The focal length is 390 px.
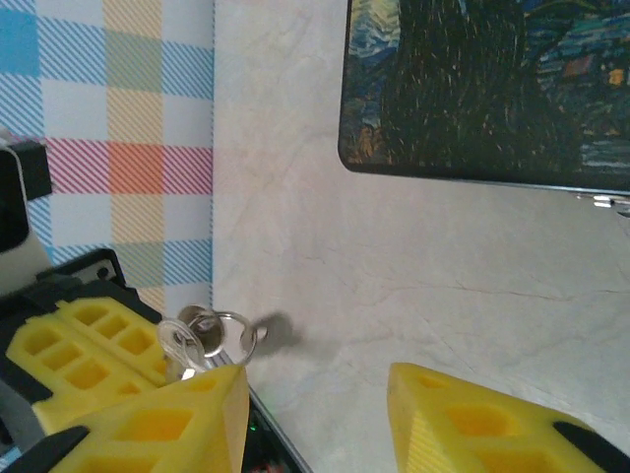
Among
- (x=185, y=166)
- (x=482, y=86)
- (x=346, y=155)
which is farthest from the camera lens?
(x=185, y=166)

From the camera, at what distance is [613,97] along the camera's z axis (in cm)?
9.3

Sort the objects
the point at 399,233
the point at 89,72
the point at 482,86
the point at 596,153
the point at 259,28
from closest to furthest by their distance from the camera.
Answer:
the point at 596,153 < the point at 482,86 < the point at 399,233 < the point at 259,28 < the point at 89,72

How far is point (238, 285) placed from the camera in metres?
0.592

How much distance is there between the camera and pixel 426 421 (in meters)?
0.064

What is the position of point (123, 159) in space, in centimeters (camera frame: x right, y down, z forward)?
(-32.0, -13.5, 65.8)

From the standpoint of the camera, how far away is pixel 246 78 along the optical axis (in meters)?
0.524

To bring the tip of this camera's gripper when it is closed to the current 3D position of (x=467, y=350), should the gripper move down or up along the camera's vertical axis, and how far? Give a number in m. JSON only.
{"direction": "down", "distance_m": 0.034}

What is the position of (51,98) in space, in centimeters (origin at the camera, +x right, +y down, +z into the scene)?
(-40.0, -21.6, 59.2)

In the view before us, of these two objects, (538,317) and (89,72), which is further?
(89,72)

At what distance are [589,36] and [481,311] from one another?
162 mm

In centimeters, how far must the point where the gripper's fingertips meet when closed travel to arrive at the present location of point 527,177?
8.4

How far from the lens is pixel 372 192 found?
30.7 cm

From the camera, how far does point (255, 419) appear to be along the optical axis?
52.4 cm

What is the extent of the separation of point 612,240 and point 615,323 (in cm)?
3.6

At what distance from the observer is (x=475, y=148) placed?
0.416ft

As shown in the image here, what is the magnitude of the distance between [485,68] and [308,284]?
0.997 ft

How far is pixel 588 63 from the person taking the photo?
98 mm

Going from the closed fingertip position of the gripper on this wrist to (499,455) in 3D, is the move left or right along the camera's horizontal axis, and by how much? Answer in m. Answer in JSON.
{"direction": "right", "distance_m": 0.027}

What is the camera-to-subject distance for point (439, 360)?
0.838 feet

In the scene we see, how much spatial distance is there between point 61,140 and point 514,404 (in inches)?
28.15

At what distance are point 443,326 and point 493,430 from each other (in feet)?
0.623

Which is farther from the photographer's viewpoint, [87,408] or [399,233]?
[399,233]

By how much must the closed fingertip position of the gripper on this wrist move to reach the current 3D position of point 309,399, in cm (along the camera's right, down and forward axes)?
(-0.2, 13.8, 32.0)

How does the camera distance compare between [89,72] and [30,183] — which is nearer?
[30,183]

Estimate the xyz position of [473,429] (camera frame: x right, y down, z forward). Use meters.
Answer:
(0.031, 0.036, 0.072)

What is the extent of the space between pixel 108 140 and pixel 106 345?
0.606 metres
